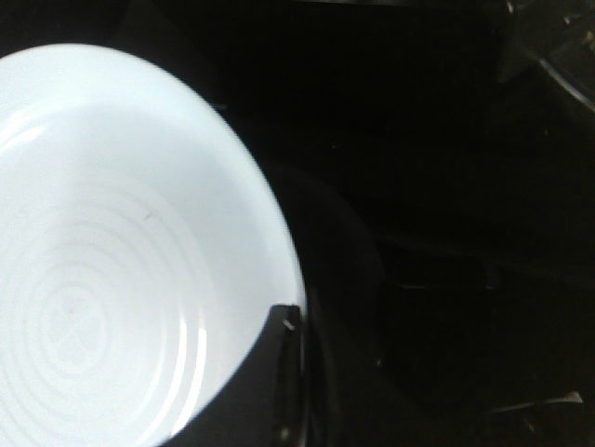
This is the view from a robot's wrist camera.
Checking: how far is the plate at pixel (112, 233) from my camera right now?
The plate at pixel (112, 233) has a depth from the camera of 143 mm.
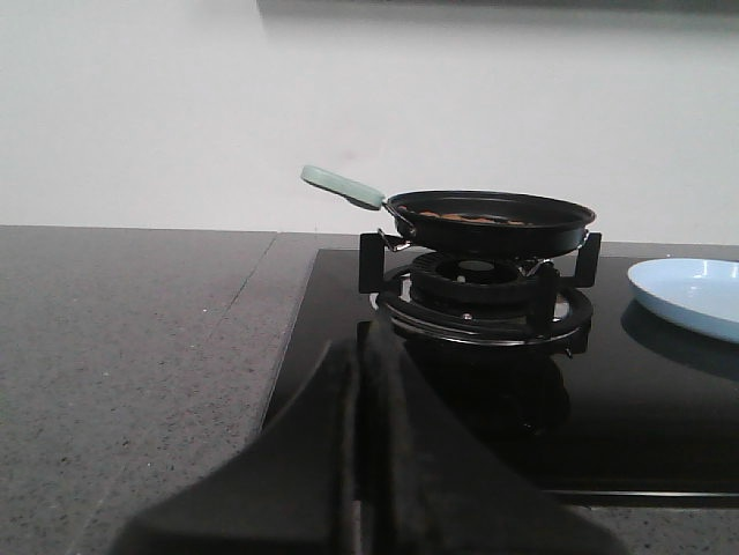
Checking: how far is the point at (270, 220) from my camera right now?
The point at (270, 220) has a depth from the camera of 752 mm.
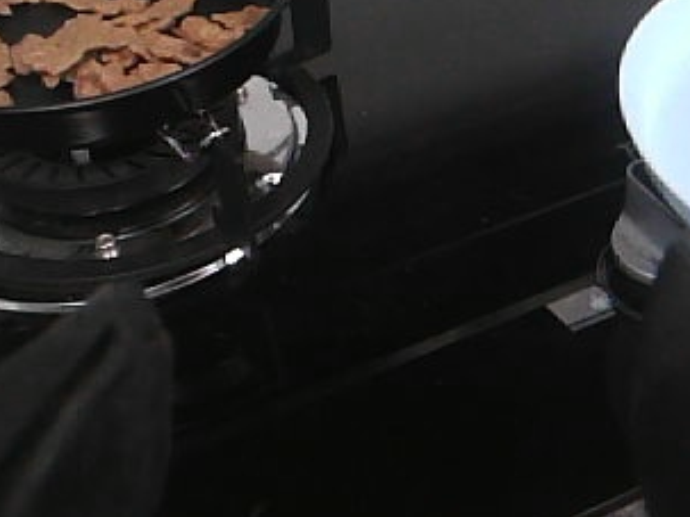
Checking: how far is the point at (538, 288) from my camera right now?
The point at (538, 288) has a depth from the camera of 414 mm.
